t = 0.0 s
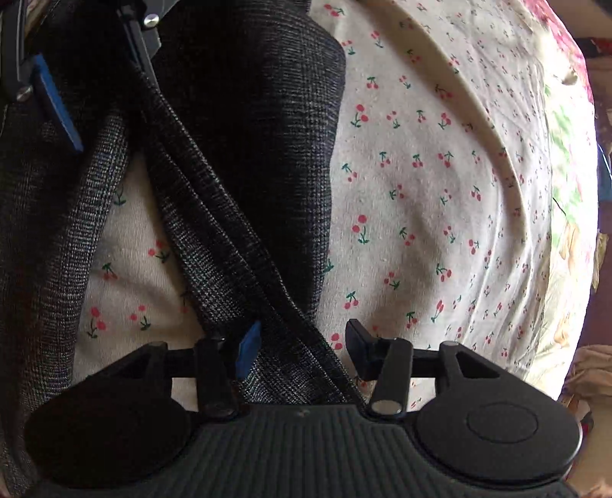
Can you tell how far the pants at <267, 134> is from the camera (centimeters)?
12.5
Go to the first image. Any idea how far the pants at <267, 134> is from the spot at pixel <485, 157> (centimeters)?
21.5
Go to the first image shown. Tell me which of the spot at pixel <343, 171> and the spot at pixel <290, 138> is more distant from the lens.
spot at pixel <343, 171>
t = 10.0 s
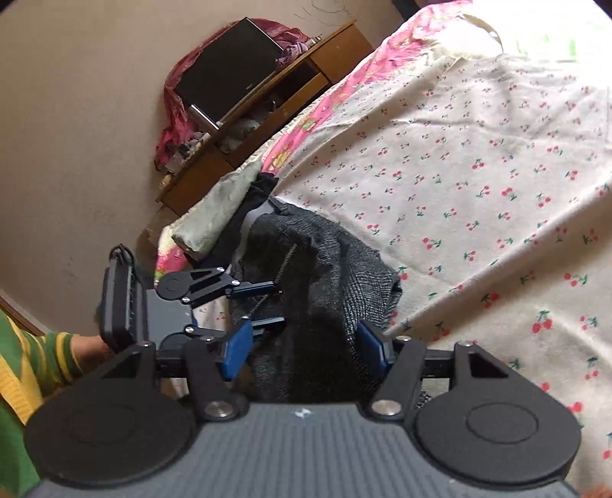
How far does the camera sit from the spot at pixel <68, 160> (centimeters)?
127.3
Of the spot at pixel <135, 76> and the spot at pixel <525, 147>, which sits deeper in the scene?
spot at pixel <135, 76>
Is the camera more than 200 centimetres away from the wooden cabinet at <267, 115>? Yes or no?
no
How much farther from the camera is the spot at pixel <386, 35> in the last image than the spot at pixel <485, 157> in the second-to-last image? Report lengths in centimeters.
143.9
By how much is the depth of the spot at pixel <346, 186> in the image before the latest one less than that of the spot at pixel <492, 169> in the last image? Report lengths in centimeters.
6.0
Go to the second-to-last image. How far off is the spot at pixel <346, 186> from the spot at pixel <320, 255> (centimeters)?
5.3
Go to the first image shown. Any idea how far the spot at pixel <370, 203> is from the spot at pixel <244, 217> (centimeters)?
9.1
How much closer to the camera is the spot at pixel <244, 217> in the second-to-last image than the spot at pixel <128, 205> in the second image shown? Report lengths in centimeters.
143.4
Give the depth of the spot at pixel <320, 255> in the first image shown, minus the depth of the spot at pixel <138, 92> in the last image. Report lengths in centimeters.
-113.9
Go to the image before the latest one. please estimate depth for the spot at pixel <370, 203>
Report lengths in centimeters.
18.5
